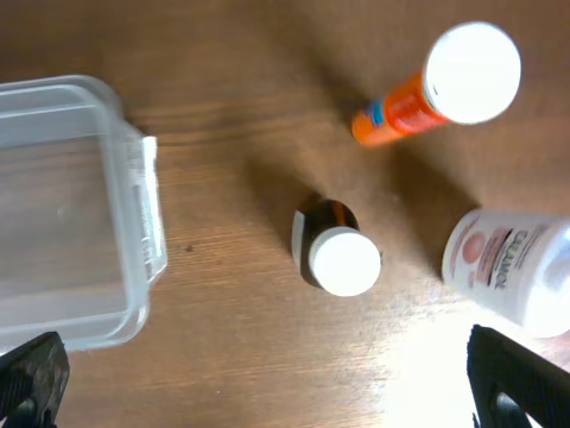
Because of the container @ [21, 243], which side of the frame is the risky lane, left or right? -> left
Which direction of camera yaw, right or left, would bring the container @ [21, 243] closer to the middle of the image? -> left
